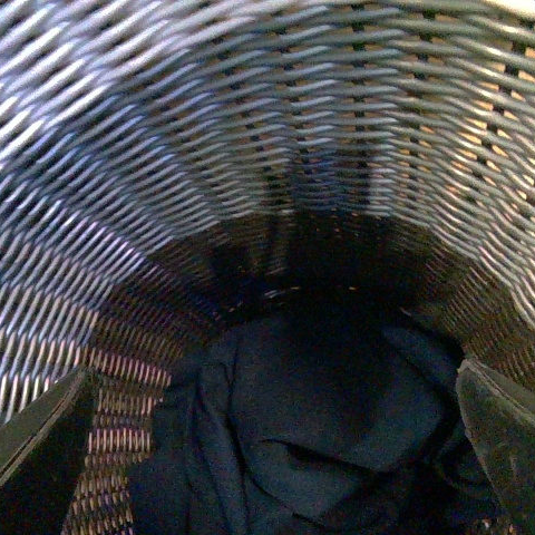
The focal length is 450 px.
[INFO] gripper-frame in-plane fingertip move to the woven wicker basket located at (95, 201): left 3.6 in / down 1.2 in
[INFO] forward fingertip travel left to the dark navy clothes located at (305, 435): 5.0 in
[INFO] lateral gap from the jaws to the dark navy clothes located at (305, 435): right 1.7 in
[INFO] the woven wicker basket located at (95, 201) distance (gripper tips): 8.1 in
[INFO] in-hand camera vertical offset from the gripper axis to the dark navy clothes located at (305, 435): down 6.8 in
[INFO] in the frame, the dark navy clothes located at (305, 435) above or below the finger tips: below
